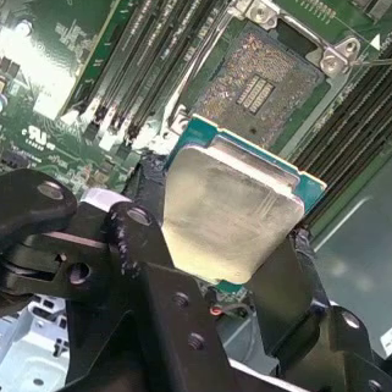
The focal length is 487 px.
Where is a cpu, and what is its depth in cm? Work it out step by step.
Position in the image: (226, 221)
Edge pixels: (164, 178), (282, 241)
Size in the image = √((282 − 164)² + (241 − 178)²) = 134 px
Real size ≈ 4.1 cm
Depth = focal length × real size ÷ size in the image = 487 × 4.1 ÷ 134 = 14.9 cm
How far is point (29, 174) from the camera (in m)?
0.105
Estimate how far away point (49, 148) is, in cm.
28.7
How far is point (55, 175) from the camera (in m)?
0.298
